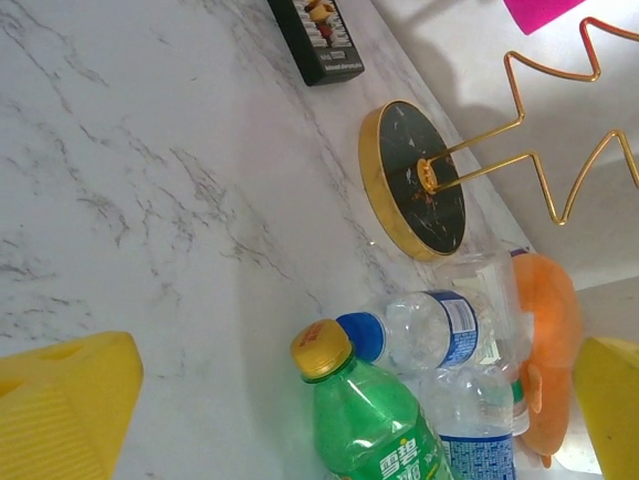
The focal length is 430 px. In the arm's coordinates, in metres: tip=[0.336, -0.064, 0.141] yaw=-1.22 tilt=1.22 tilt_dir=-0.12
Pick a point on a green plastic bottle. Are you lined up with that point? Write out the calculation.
Green plastic bottle: at (377, 442)
Where the gripper would land if it went straight down: (98, 391)
Offset right in the picture ≈ 0.118 m
Offset up in the picture ≈ -0.016 m
Picture right, in the arm's axes = (cos(yaw), sin(yaw)) = (cos(-1.22), sin(-1.22)) = (0.344, -0.939)
Picture up, in the arm's axes = (-sin(yaw), cos(yaw)) = (0.939, 0.344)
Move = offset right × picture right + offset up × picture up = 0.118 × (0.344, -0.939) + (-0.016) × (0.939, 0.344) = (0.026, -0.116) m
Target = tip + move = (0.336, -0.064) + (0.026, -0.116) = (0.362, -0.180) m
Length of the move = √(0.026² + (-0.116)²) = 0.119 m
Lined up (within 0.02 m)? 0.119 ≥ 0.02, so no
